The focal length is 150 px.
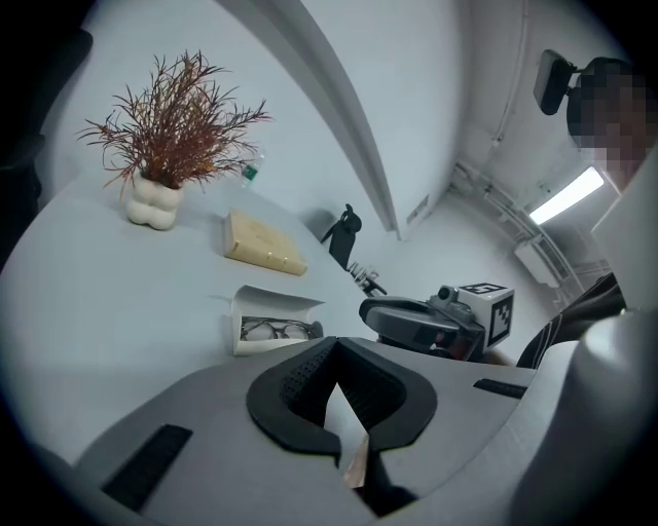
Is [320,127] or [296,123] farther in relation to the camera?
[320,127]

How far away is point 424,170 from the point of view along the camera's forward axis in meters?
1.48

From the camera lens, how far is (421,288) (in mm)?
2734

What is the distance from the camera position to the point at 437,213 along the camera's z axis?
2.73 m

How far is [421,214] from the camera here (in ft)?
8.41

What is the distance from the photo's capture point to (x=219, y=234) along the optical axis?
308 millimetres

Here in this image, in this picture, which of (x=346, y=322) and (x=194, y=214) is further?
(x=346, y=322)

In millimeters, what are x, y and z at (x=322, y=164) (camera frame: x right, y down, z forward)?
(-66, -641, 917)

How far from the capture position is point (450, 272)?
250.5 centimetres

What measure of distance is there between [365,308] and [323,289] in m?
0.34

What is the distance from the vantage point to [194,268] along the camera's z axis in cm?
20.1

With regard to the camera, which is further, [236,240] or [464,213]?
[464,213]

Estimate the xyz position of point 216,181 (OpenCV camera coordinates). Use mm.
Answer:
(-469, -330, 500)

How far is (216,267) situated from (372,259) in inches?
117.44

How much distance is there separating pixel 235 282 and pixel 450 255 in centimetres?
333.4

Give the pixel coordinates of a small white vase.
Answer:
[152, 201]

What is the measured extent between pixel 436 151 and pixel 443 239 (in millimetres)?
1822

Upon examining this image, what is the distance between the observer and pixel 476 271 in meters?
2.27
